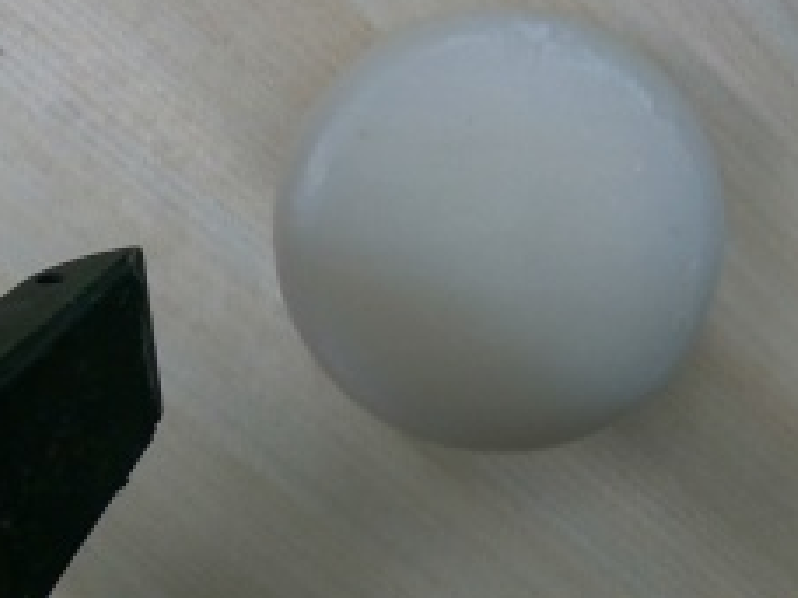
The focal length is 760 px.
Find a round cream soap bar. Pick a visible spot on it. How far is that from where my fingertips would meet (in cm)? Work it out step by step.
Where the fingertips would meet: at (517, 271), depth ~ 11.2 cm
Round cream soap bar: at (498, 222), depth ~ 10.2 cm
Ahead = object depth - fingertip depth = 10.2 - 11.2 = -1.0 cm
Right of the fingertips ~ -0.3 cm
Down from the fingertips ~ -0.7 cm
Total distance = sqrt(ahead**2 + right**2 + down**2) = sqrt((-1.0)**2 + (-0.3)**2 + (-0.7)**2) = 1.3 cm
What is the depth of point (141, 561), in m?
0.159
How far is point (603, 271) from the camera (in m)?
0.103
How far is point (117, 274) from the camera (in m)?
0.083
